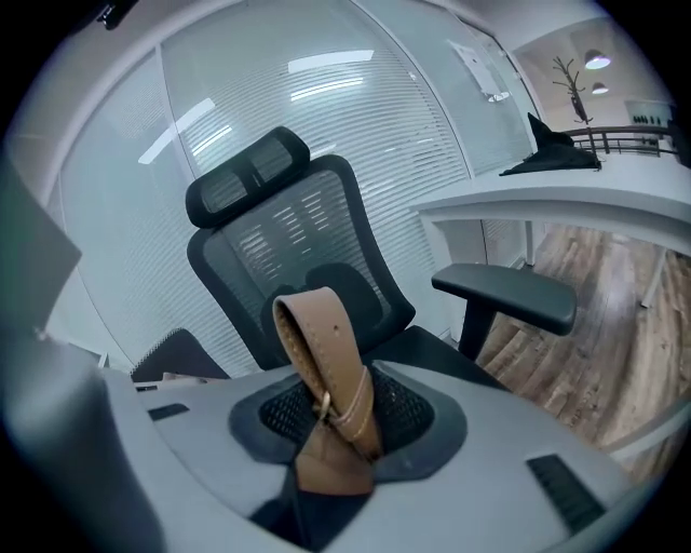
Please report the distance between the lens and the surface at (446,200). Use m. 0.400 m
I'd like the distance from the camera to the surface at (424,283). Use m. 0.698 m
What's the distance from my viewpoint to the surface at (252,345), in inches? 15.0 in
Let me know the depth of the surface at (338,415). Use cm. 7.4 cm
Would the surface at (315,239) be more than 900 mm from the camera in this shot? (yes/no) No
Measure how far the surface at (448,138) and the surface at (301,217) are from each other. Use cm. 78.0 cm
